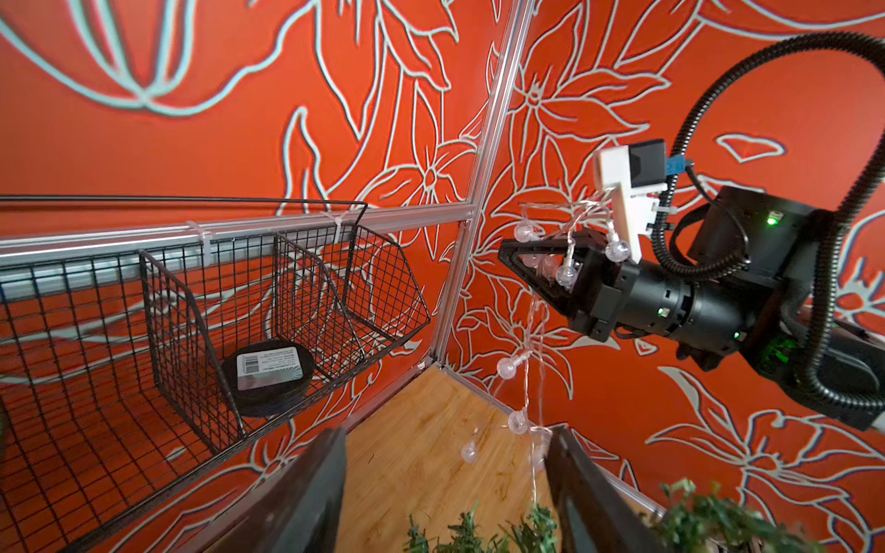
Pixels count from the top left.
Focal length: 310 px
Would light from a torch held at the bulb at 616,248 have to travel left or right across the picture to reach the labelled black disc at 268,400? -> left
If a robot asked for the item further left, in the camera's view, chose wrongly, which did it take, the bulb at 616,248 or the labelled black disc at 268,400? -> the bulb
